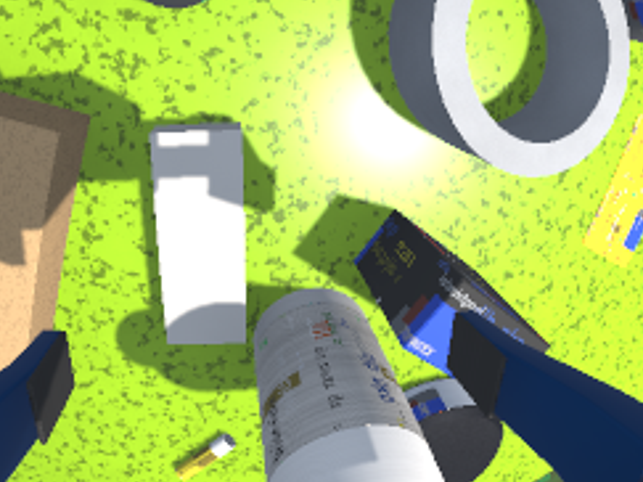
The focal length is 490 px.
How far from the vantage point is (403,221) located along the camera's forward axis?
0.722 ft

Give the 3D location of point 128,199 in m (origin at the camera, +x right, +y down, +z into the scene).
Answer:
(-0.087, -0.018, 0.207)

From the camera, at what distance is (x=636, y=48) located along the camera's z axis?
23.1 centimetres

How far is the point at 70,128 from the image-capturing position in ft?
0.524

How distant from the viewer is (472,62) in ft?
0.703

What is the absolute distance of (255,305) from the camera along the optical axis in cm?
24.0

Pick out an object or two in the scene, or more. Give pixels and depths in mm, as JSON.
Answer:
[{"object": "bottle", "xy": [340, 440], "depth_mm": 148}, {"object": "block", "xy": [199, 231], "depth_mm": 199}, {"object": "box", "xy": [429, 289], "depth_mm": 178}, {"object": "battery", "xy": [205, 456], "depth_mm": 265}]

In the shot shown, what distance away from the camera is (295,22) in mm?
192

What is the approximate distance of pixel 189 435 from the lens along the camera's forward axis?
10.54 inches

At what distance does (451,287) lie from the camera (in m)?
0.169
